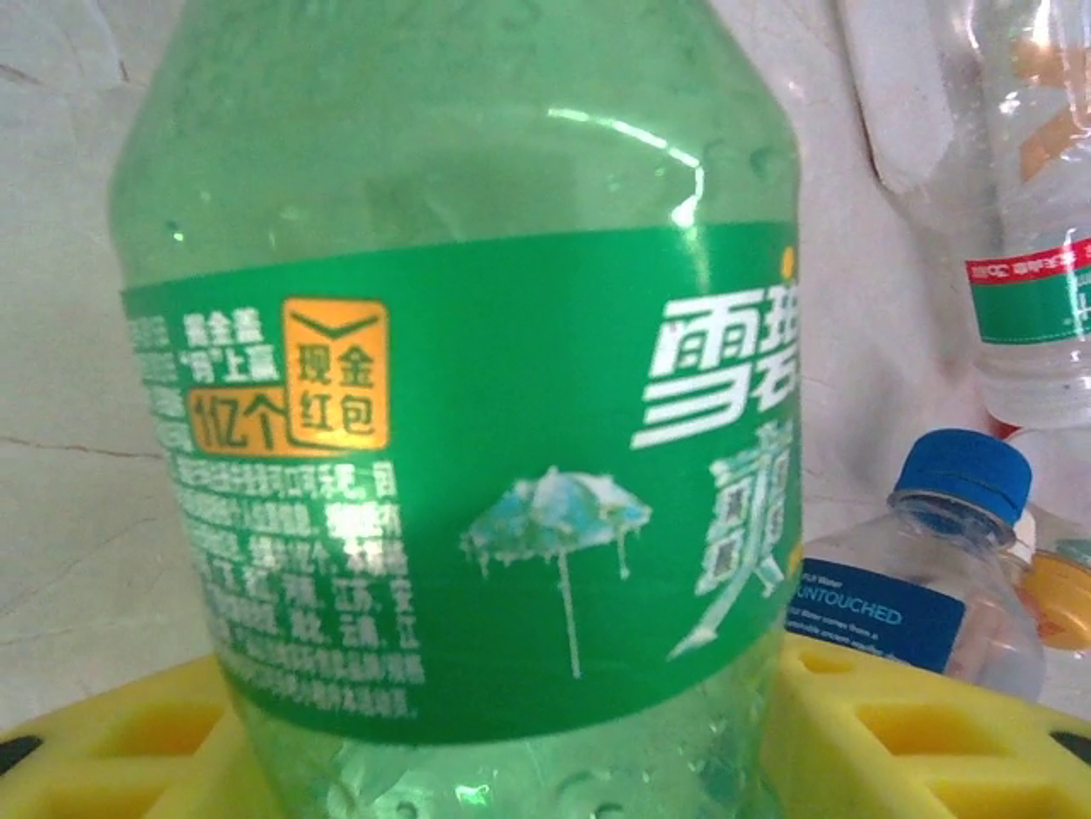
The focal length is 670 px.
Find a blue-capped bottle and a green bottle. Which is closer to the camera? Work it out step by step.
Blue-capped bottle: at (929, 591), depth: about 14.9 cm
Green bottle: at (459, 427), depth: about 4.9 cm
Compare the depths: 4.9 < 14.9
Closer to the camera: green bottle
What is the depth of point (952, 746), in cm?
6.8
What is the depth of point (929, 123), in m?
0.189
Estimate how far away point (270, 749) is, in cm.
6.1
